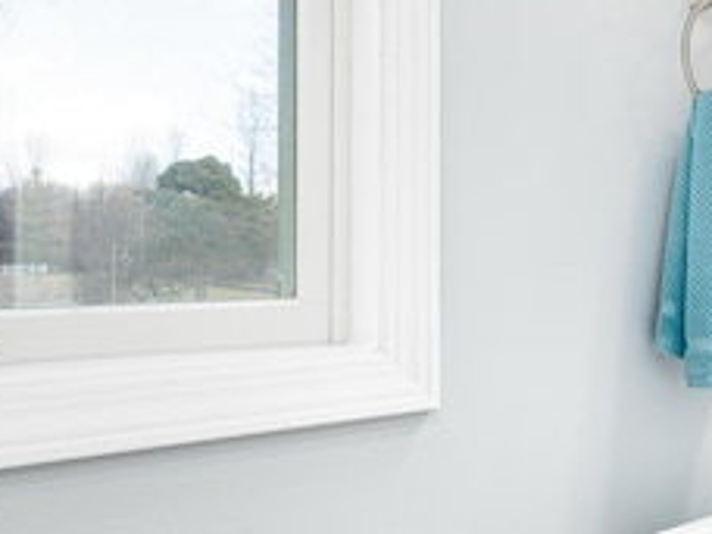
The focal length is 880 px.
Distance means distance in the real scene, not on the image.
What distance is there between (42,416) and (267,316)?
0.85 ft

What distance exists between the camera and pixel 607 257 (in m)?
1.16

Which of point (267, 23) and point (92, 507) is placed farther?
point (267, 23)

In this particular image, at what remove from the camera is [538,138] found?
1.11m

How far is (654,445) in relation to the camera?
47.0 inches

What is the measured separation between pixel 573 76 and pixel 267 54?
1.27ft

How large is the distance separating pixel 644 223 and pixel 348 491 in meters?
0.55

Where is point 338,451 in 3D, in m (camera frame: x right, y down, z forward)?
(-0.01, 0.20, 0.99)

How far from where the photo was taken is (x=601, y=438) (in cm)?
115

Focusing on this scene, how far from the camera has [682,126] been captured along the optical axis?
1208 mm

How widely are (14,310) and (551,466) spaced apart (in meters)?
0.64

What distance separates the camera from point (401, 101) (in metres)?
1.02

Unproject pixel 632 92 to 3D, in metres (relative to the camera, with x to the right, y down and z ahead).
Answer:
(0.39, -0.24, 1.17)

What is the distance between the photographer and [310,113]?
3.48ft

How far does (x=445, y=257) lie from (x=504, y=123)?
189 mm

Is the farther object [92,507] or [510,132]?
[510,132]

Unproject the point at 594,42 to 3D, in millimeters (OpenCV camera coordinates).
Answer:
(324, -302, 1139)

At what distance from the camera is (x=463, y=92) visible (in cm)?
106

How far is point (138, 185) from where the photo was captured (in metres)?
1.00

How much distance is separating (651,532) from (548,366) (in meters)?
0.31
